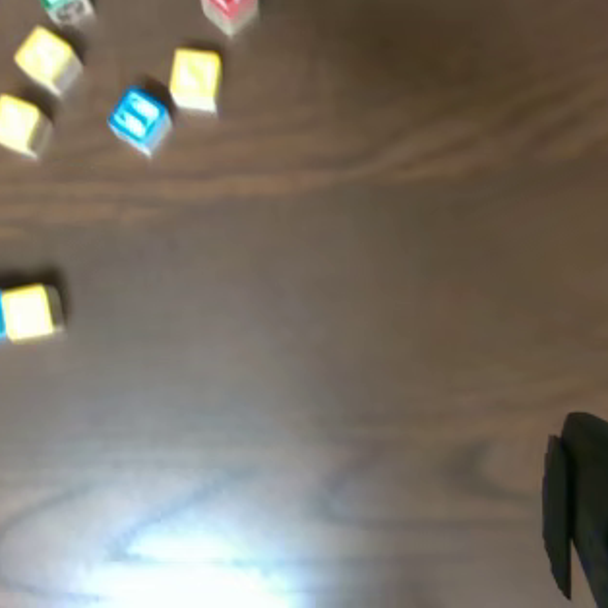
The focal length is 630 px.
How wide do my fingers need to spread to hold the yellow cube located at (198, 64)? About 3.2 cm
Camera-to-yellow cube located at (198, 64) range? About 42.4 cm
